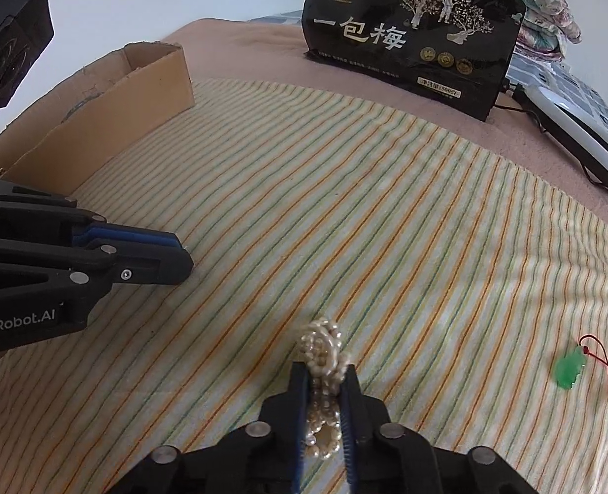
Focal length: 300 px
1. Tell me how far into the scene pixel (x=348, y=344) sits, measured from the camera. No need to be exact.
0.12 metres
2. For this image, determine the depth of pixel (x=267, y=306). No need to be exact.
0.14 metres
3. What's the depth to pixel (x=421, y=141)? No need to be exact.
0.21 metres
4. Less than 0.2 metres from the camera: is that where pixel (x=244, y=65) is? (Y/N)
N
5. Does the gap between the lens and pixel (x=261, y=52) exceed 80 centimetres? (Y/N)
N
